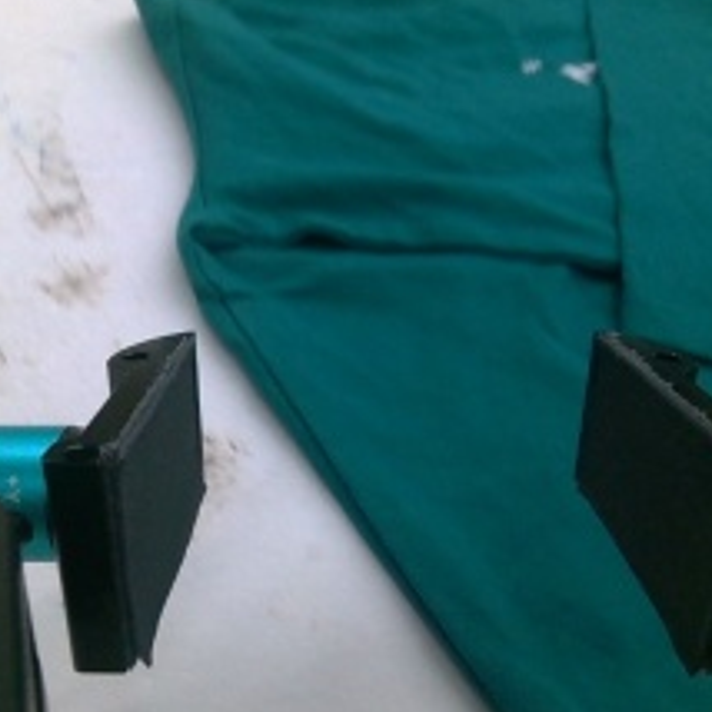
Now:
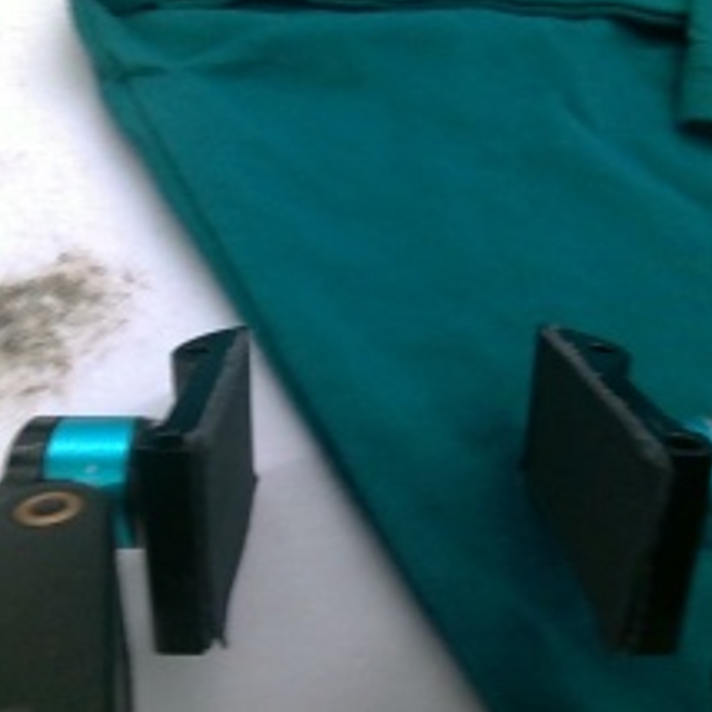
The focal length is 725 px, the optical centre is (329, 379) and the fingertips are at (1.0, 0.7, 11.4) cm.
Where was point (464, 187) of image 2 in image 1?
[474, 384]
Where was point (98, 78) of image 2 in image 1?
[197, 298]
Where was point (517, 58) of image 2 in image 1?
[504, 291]
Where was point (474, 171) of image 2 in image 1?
[480, 372]
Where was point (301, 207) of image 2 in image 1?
[359, 397]
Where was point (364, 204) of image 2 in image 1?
[404, 395]
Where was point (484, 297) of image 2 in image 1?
[496, 463]
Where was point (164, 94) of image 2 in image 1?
[253, 313]
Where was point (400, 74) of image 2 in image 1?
[421, 301]
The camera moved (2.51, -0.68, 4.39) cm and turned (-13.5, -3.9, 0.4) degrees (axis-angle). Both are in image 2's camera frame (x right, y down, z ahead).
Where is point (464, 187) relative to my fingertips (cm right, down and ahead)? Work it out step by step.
Same point in image 1: (474, 384)
Lens distortion: small
Without the rotation = (474, 384) rotated by (13.5, 3.9, -0.4) degrees = (530, 208)
Shift in x = 530 - 464 = 66 px
Pixels from centre = 530 - 329 = 201 px
Depth = (focal length · move right - pixels from centre · move ahead) / shift = (725 · 2.51 - 201 · 4.39) / 66 = (1819.75 - 882.39) / 66 = 937.36 / 66 = 14.2 cm
Right of the camera = (x - centre x) · depth / focal length = (464 - 329) · 14.2 / 725 = 2.6 cm
Down from the camera = (y - centre y) · depth / focal length = (187 - 379) · 14.2 / 725 = -3.8 cm
From the fingertips = (right, down, depth) - fingertips = (2.6, -3.8, 14.2) - (1.0, 0.7, 11.4) = (1.6, -4.5, 2.8) cm
Would closing now pinch that exact spot? no
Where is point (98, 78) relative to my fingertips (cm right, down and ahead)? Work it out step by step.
Same point in image 1: (197, 298)
Lens distortion: small
Without the rotation = (197, 298) rotated by (13.5, 3.9, -0.4) degrees = (241, 120)
Shift in x = 241 - 98 = 143 px
Pixels from centre = 241 - 329 = -88 px
Depth = (focal length · move right - pixels from centre · move ahead) / shift = (725 · 2.51 - (-88) · 4.39) / 143 = (1819.75 - (-386.32)) / 143 = 2206.07 / 143 = 15.4 cm
Right of the camera = (x - centre x) · depth / focal length = (98 - 329) · 15.4 / 725 = -4.9 cm
Down from the camera = (y - centre y) · depth / focal length = (78 - 379) · 15.4 / 725 = -6.4 cm
From the fingertips = (right, down, depth) - fingertips = (-4.9, -6.4, 15.4) - (1.0, 0.7, 11.4) = (-5.9, -7.1, 4.0) cm
Would closing now pinch that exact spot? no
